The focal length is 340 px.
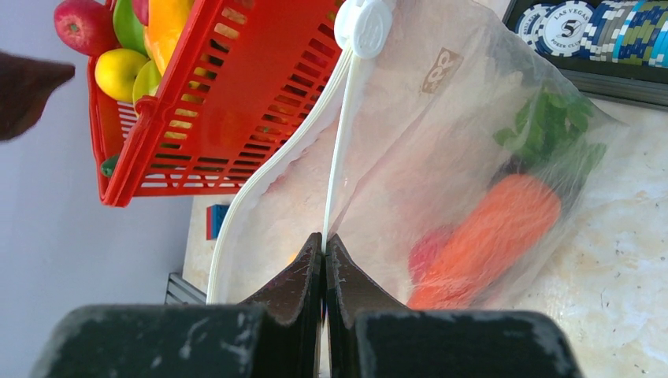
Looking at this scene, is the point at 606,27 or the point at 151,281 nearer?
the point at 606,27

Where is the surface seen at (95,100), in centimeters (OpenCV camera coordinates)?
(-35.6, -13.6, 50.3)

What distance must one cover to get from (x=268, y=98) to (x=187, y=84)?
0.318ft

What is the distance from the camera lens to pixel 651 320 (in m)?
0.243

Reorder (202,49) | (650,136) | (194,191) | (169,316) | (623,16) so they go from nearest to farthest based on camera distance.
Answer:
(169,316), (623,16), (650,136), (202,49), (194,191)

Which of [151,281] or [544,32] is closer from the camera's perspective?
[544,32]

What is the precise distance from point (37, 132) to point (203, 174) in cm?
41.4

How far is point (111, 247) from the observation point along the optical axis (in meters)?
0.714

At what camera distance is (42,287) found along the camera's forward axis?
0.636m

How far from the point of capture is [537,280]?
0.294 metres

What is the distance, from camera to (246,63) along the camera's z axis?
348mm

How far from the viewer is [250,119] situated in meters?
0.408

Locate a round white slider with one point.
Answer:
(364, 25)

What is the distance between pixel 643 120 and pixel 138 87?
1.832ft

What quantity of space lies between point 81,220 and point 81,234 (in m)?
0.027

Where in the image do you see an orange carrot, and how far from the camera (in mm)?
(493, 232), 249 mm

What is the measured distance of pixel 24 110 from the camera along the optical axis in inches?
7.76

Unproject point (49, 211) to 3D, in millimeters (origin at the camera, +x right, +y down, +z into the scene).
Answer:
(-534, 37, 631)

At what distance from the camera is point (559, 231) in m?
0.281
